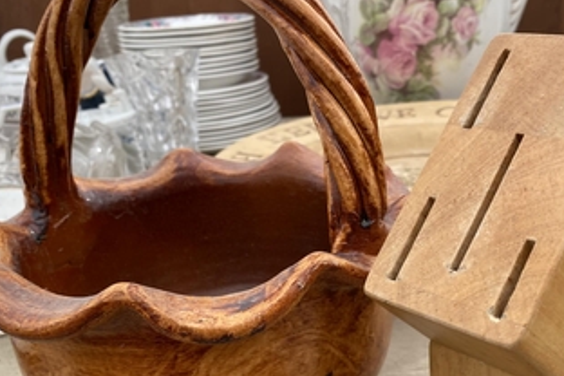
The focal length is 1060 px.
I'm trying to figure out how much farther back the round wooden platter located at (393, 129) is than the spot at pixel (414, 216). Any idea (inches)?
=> Approximately 12.3 inches.
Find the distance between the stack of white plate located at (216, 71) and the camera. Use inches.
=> Approximately 38.6 inches.
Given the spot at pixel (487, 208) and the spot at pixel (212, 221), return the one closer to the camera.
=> The spot at pixel (487, 208).
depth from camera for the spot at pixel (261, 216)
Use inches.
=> Approximately 25.0 inches.
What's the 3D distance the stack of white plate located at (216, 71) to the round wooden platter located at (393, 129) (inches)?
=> Approximately 10.1 inches.
